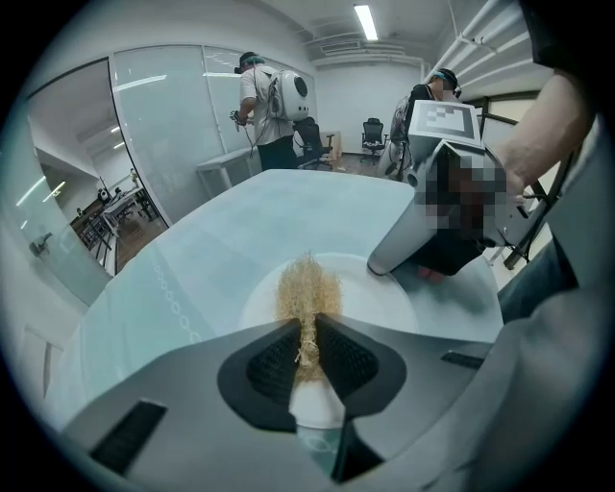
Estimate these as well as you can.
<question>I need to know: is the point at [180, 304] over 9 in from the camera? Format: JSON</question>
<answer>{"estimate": false}</answer>
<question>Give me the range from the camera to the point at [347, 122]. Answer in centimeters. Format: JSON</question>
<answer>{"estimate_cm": 317.2}</answer>
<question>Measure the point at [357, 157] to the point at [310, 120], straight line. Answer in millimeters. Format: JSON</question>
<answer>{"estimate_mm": 2138}</answer>
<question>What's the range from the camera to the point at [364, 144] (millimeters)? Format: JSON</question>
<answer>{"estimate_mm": 2995}</answer>
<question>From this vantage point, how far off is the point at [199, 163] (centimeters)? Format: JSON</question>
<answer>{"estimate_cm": 136.8}</answer>
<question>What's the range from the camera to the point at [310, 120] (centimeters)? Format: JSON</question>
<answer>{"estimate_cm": 211.4}</answer>
